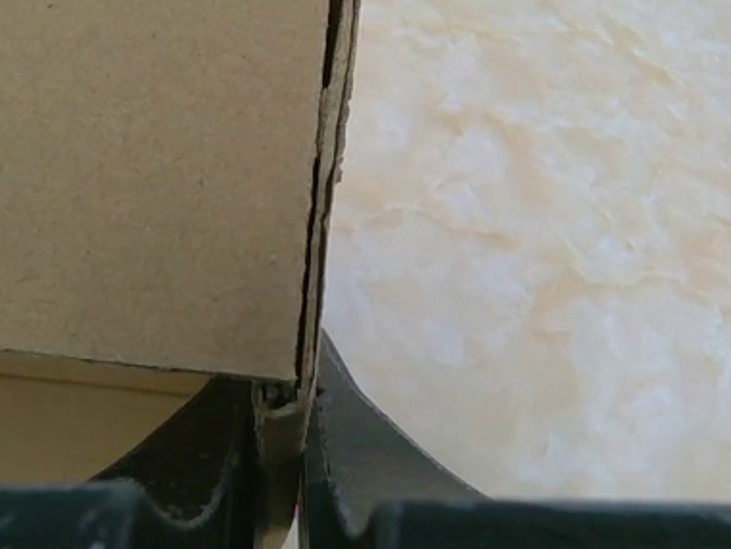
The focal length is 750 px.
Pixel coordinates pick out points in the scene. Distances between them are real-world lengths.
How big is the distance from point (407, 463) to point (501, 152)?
0.837 ft

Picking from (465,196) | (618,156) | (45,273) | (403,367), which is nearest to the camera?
(45,273)

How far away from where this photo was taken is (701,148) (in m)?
0.350

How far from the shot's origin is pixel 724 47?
385mm

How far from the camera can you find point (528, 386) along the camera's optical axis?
27.9 cm

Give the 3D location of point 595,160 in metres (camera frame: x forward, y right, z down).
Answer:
(0.334, 0.100, -0.050)

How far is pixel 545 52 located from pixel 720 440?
0.605ft

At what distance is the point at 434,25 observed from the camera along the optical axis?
34.8cm

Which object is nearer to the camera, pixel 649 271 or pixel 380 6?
pixel 649 271

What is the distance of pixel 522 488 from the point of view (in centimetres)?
26.1

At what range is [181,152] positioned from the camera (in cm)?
8.1

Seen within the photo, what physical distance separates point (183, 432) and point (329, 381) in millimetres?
25

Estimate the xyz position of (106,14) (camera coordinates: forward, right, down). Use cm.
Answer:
(8.5, -3.0, -3.0)

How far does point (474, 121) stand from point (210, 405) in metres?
0.251

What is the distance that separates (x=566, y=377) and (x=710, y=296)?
3.07 inches

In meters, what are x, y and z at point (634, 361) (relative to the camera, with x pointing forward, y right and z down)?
(0.293, 0.101, 0.033)

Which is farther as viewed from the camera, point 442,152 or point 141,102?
point 442,152

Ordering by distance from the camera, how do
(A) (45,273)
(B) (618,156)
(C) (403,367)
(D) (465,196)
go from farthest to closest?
(B) (618,156) > (D) (465,196) > (C) (403,367) > (A) (45,273)

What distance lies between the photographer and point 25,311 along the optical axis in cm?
7.1

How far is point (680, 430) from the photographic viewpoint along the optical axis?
0.285 metres

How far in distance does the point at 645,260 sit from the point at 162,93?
27.0cm

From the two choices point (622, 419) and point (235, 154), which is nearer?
point (235, 154)

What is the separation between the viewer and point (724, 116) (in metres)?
0.363
